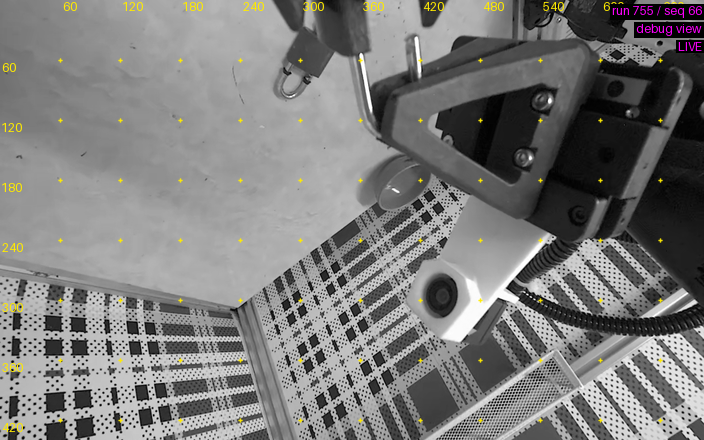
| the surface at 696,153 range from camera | 15.6 centimetres |
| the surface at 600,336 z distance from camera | 53.7 centimetres |
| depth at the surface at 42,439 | 40.4 centimetres |
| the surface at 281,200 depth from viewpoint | 56.2 centimetres |
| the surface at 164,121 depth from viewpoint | 37.3 centimetres |
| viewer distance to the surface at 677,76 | 10.9 centimetres |
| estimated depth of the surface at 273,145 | 46.5 centimetres |
